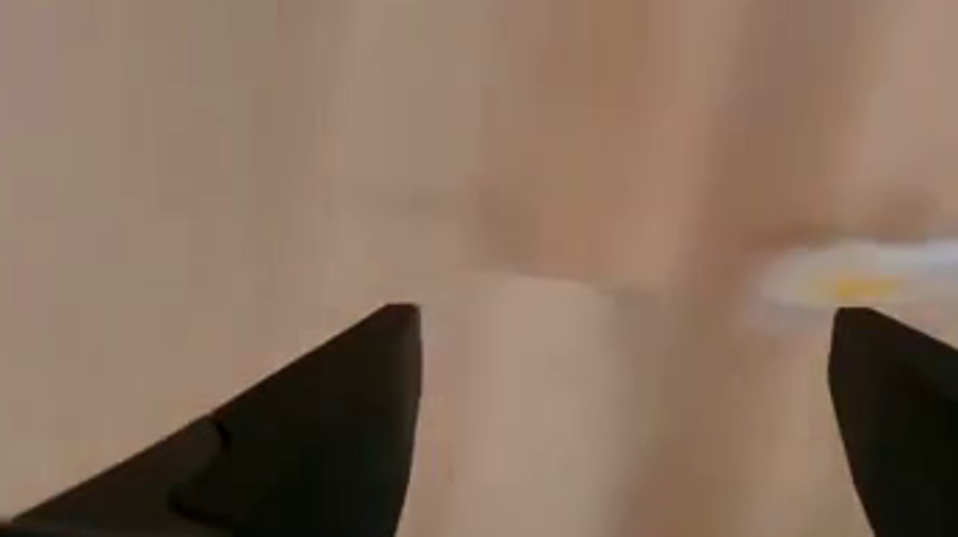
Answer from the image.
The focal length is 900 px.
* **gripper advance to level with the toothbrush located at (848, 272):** 4 in
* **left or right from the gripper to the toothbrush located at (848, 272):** right
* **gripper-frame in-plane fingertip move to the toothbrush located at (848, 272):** right 3 in, then down 2 in
